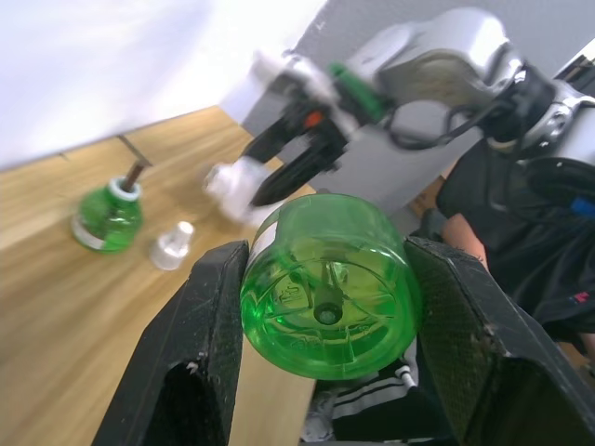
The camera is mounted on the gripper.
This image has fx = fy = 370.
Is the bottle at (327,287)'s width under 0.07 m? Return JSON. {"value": true}
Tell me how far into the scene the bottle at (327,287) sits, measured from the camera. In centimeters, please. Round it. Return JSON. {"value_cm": 9}
